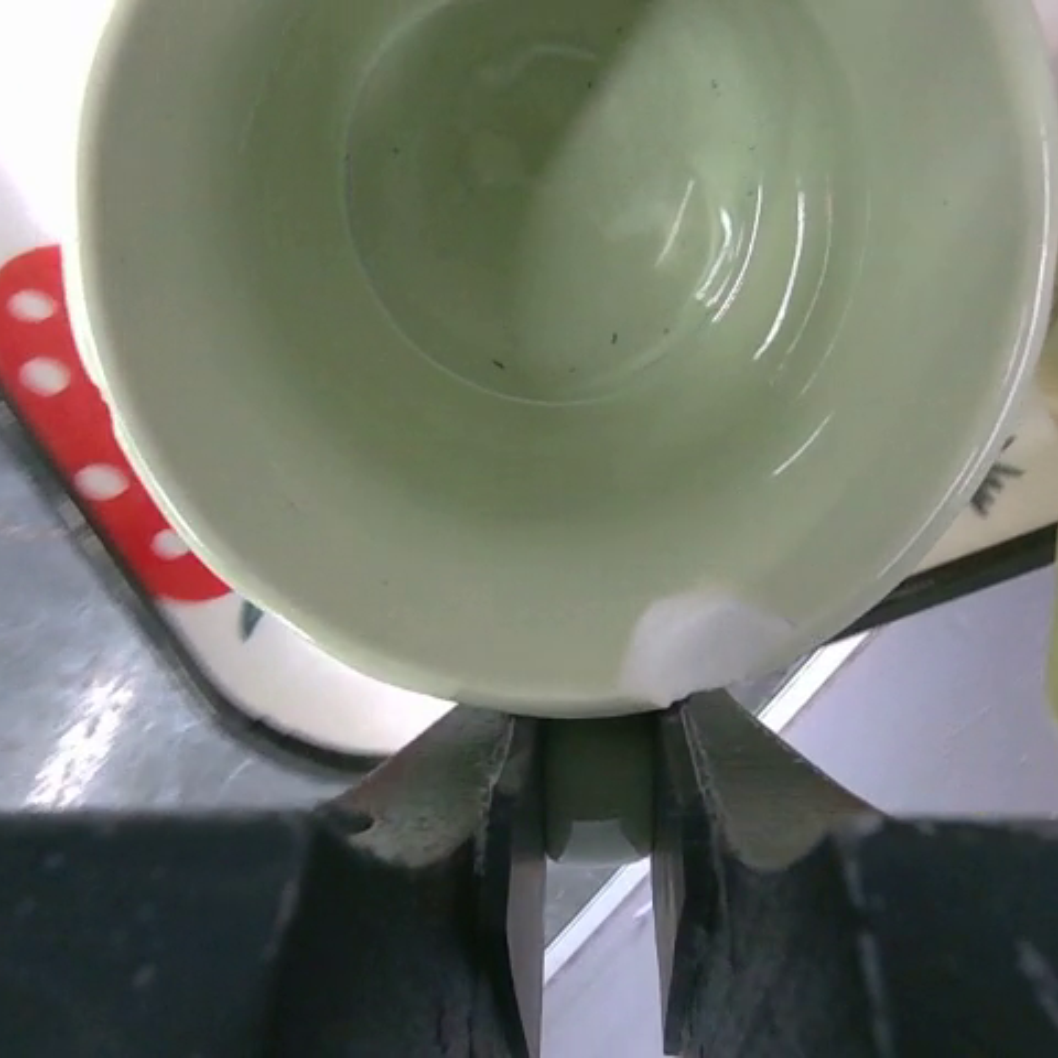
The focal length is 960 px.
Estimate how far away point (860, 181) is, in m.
0.105
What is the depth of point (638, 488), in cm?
12.4
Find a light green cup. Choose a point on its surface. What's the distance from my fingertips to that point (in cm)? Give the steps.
Where the fingertips would meet: at (602, 639), depth ≈ 15.0 cm
Light green cup: at (560, 281), depth ≈ 14.1 cm
Ahead = object depth − fingertip depth = 14.1 − 15.0 = -0.9 cm
Right of the fingertips ≈ -0.6 cm
Down from the fingertips ≈ -5.4 cm
Straight-line distance = √(ahead² + right² + down²) = √((-0.9)² + (-0.6)² + (-5.4)²) = 5.5 cm
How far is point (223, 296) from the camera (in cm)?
10.0
